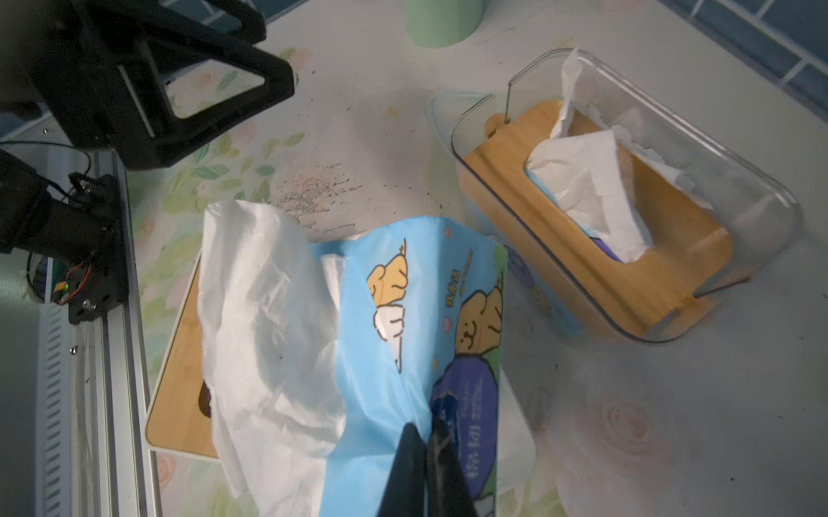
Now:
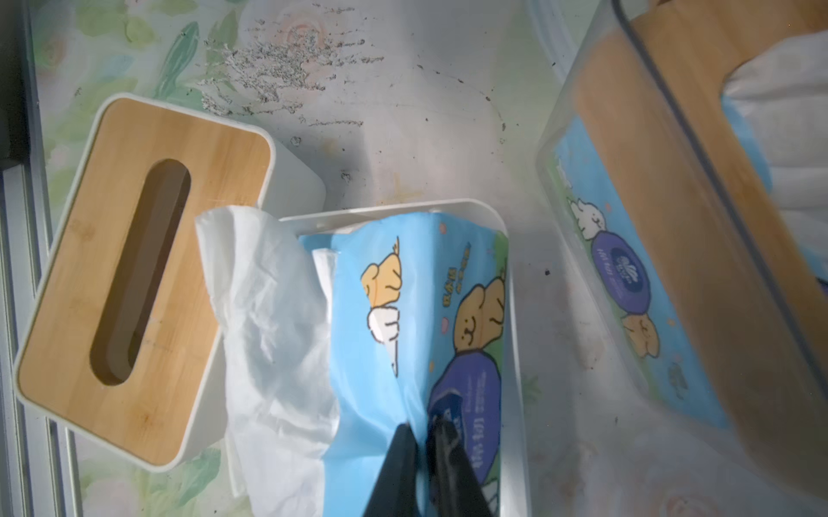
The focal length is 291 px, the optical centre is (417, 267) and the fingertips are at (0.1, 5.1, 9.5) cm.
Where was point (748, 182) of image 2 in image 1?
[546, 203]
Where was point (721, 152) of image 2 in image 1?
[530, 193]
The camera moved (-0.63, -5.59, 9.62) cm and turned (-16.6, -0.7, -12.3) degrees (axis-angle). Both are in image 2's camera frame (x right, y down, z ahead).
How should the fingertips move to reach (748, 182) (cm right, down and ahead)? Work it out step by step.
Match in image 1: (546, 203)
Lens distortion: small
Corrected for the turn = (546, 203) rotated by (16.6, 0.7, 12.3) degrees = (585, 140)
Shift in x = 585 - 748 = -163 px
Pixels from centre = 585 - 417 = 168 px
Depth = (focal length * move right - pixels from centre * move ahead) / shift = (291 * (-0.63) - 168 * 9.62) / (-163) = (-183.33 - 1616.16) / (-163) = -1799.49 / (-163) = 11.0 cm
Right of the camera ≈ 12.5 cm
Down from the camera ≈ -3.0 cm
Offset = (right, down, depth) - fingertips = (12.5, -3.0, 11.0) - (0.1, 5.1, 9.5) = (12.4, -8.1, 1.5) cm
If I closed now, would that point be between the fingertips? no
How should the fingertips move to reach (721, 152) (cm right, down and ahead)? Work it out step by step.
Match in image 1: (530, 193)
Lens distortion: small
Corrected for the turn = (530, 193) rotated by (16.6, 0.7, 12.3) degrees = (572, 124)
Shift in x = 572 - 721 = -149 px
Pixels from centre = 572 - 417 = 155 px
Depth = (focal length * move right - pixels from centre * move ahead) / shift = (291 * (-0.63) - 155 * 9.62) / (-149) = (-183.33 - 1491.1) / (-149) = -1674.43 / (-149) = 11.2 cm
Right of the camera ≈ 11.7 cm
Down from the camera ≈ -4.2 cm
Offset = (right, down, depth) - fingertips = (11.7, -4.2, 11.2) - (0.1, 5.1, 9.5) = (11.6, -9.3, 1.7) cm
If I closed now, would that point be between the fingertips? no
